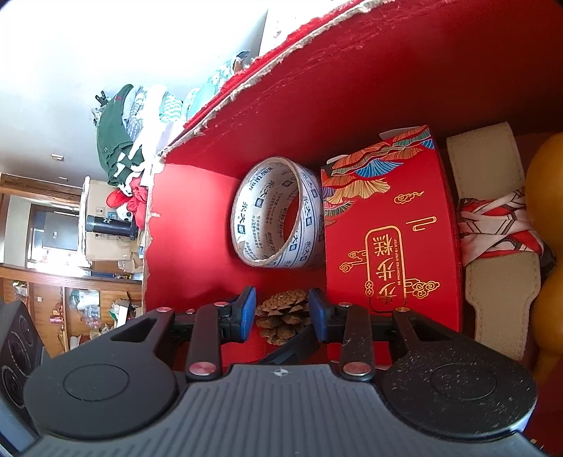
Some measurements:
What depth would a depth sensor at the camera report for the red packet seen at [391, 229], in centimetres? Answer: 13.1
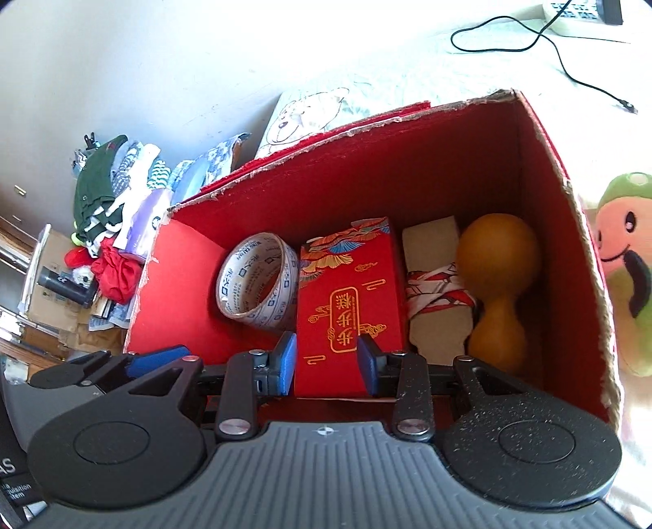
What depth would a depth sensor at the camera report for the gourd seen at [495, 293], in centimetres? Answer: 15.5
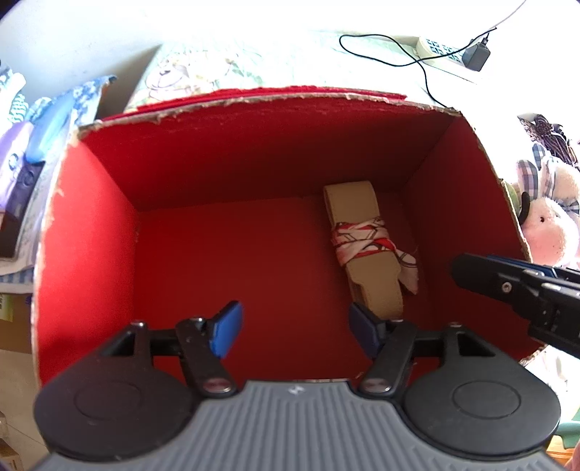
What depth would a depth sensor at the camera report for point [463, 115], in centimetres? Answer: 16.4
